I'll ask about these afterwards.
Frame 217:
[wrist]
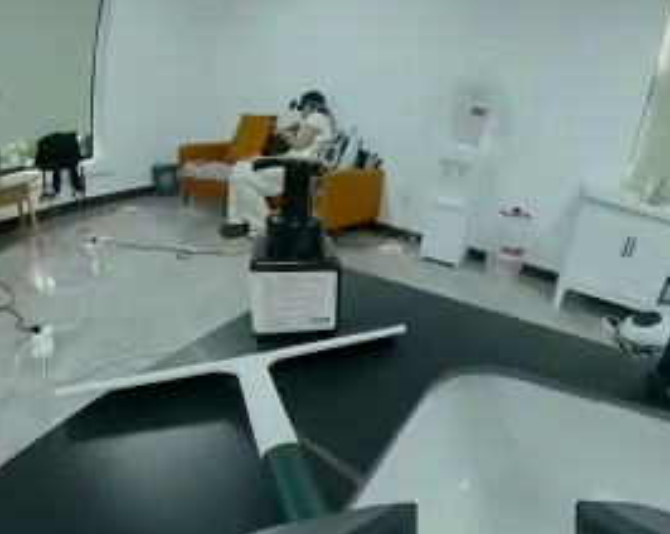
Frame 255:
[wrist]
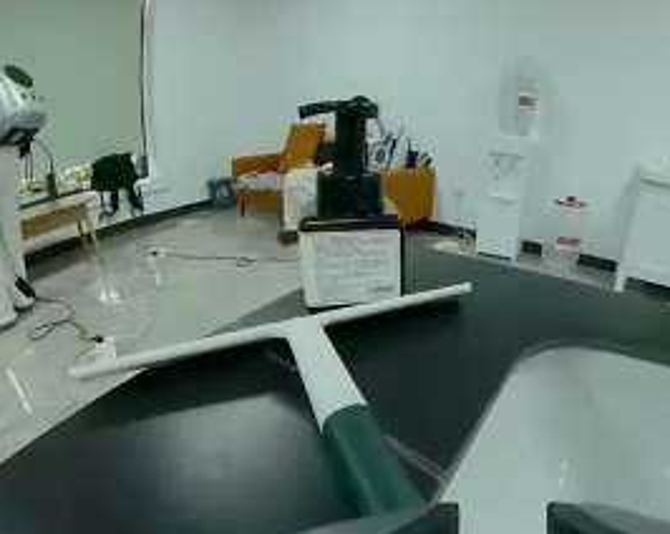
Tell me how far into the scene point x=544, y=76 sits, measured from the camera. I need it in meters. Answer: Approximately 2.30 meters
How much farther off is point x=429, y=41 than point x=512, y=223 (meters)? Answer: Approximately 0.39 meters
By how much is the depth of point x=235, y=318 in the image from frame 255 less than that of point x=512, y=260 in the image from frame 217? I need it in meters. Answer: 0.48 meters
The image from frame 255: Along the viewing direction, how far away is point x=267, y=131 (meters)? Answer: Approximately 4.22 meters
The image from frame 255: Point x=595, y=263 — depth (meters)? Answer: Approximately 2.35 meters
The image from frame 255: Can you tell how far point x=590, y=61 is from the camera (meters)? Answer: Approximately 2.06 meters
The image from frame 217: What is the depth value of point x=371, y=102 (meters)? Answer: Approximately 3.12 meters
